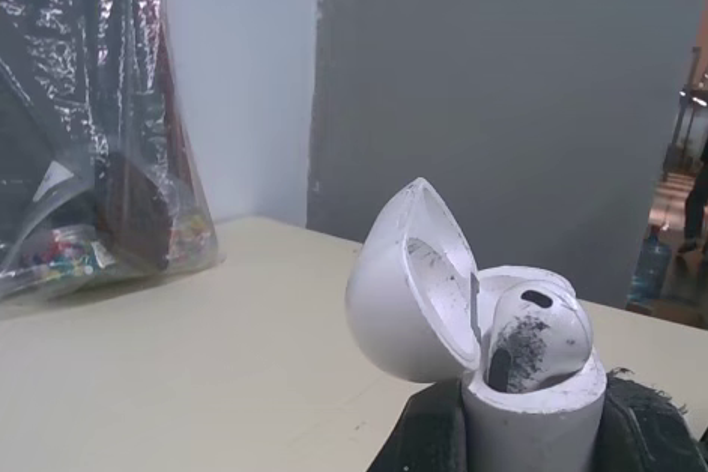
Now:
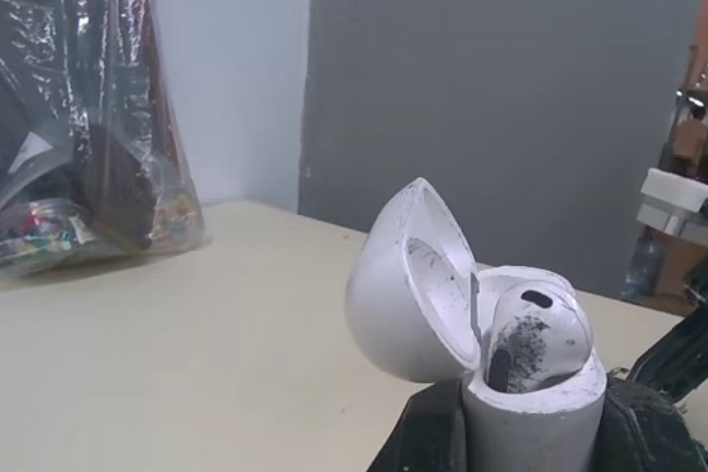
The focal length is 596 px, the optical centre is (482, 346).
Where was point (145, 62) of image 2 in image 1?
[160, 89]
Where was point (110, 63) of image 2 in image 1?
[127, 92]
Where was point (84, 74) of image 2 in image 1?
[104, 103]
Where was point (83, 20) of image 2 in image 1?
[102, 52]
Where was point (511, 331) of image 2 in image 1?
moved
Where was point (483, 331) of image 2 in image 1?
moved
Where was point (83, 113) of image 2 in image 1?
[103, 141]
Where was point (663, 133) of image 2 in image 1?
[668, 134]
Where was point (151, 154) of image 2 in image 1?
[166, 177]
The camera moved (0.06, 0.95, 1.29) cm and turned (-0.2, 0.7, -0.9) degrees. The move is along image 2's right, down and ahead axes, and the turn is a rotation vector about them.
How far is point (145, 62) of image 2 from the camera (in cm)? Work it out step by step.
Match in image 1: (160, 89)
Lens distortion: small
Without the rotation = (160, 89) rotated by (0.2, -0.7, 0.9) degrees = (154, 80)
Disparity in y = 80 − 62 = 18 px
Pixels from centre = 80 − 346 = -266 px
Depth = (focal length × move down − pixels from centre × move ahead) / disparity = (596 × 0.95 − (-266) × 1.29) / 18 = (566.2 − (-343.14)) / 18 = 909.34 / 18 = 50.5 cm
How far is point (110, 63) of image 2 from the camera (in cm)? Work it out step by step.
Match in image 1: (127, 92)
Lens distortion: small
Without the rotation = (127, 92) rotated by (0.2, -0.7, 0.9) degrees = (121, 82)
Disparity in y = 82 − 63 = 19 px
Pixels from centre = 82 − 346 = -264 px
Depth = (focal length × move down − pixels from centre × move ahead) / disparity = (596 × 0.95 − (-264) × 1.29) / 19 = (566.2 − (-340.56)) / 19 = 906.76 / 19 = 47.7 cm
